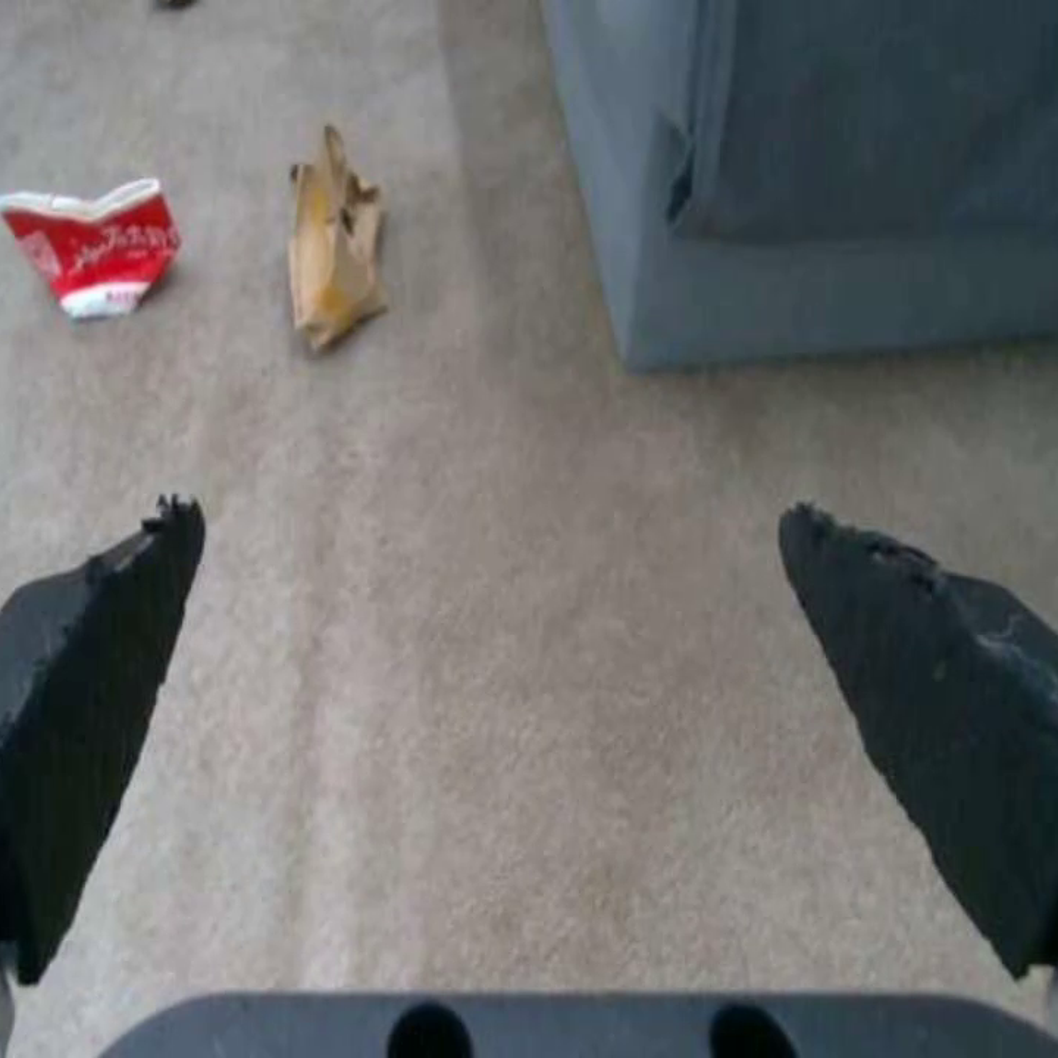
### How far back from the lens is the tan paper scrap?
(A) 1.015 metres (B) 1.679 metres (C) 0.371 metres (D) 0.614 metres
(D) 0.614 metres

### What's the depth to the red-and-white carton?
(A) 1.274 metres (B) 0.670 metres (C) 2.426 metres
(B) 0.670 metres

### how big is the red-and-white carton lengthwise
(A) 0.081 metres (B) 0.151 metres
(B) 0.151 metres

